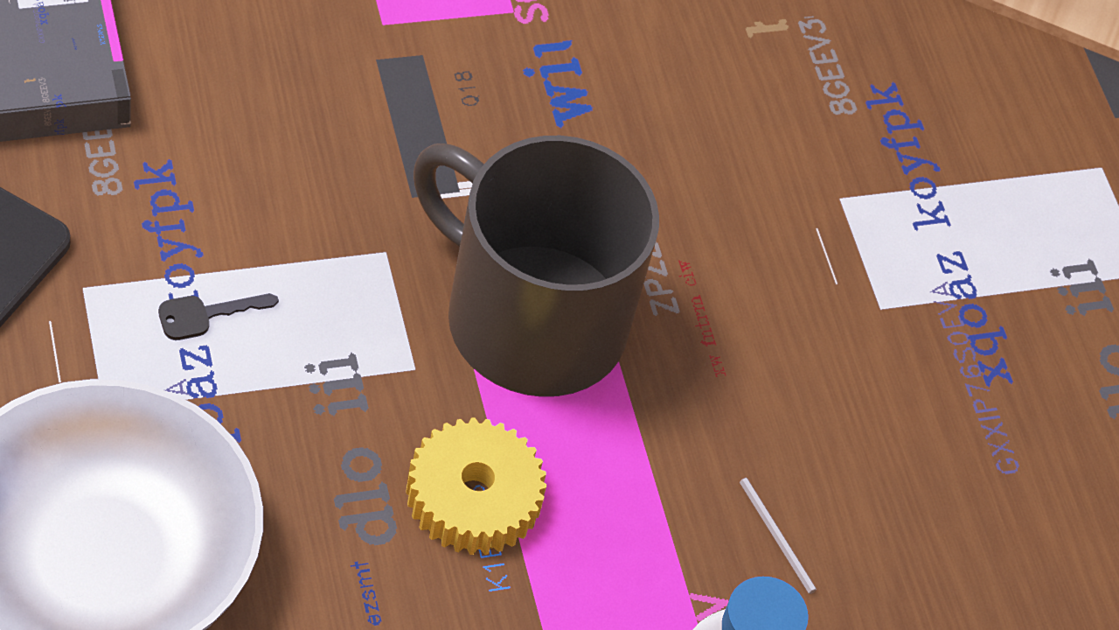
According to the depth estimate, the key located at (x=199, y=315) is 45.5 in from the camera.
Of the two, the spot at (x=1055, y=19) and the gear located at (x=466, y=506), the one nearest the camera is the gear located at (x=466, y=506).
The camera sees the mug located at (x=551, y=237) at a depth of 47.1 in.
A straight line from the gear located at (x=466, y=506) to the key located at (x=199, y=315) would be 6.1 in long.
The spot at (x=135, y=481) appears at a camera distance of 43.4 in.
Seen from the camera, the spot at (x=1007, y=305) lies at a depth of 48.2 in.
